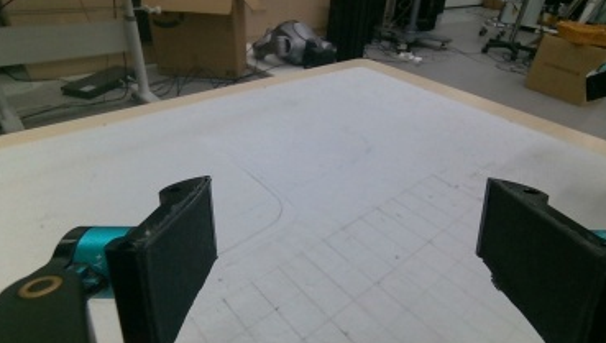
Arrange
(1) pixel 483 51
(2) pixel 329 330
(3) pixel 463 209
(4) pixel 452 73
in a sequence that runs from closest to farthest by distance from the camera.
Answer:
1. (2) pixel 329 330
2. (3) pixel 463 209
3. (4) pixel 452 73
4. (1) pixel 483 51

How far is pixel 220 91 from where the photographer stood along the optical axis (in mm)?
519

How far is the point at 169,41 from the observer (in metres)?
2.181

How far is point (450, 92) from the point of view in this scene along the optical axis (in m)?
0.548

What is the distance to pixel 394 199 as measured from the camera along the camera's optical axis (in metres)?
0.290

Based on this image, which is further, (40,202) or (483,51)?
(483,51)

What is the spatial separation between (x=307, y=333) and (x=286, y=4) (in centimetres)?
302.8

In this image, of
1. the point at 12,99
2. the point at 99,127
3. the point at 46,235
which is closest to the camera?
the point at 46,235

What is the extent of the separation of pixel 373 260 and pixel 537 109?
2.451 meters

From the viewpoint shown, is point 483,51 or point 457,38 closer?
point 483,51

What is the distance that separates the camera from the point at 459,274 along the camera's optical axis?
8.92 inches

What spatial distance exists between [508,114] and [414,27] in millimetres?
3269

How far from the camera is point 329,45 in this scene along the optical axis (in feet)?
8.195

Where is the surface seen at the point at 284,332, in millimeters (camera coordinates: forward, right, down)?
(188, -10, 86)

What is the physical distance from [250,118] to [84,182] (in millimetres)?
176

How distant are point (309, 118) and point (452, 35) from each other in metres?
3.934

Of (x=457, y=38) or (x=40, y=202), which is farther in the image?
(x=457, y=38)

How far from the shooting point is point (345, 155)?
34.7cm

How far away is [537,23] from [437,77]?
79.97 inches

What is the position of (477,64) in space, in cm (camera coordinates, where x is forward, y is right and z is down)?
(293.1, 144.6, -88.6)

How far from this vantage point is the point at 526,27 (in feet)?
12.104

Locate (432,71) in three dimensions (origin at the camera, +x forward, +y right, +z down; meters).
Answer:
(2.692, 0.985, -0.759)

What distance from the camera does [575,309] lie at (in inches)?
2.48
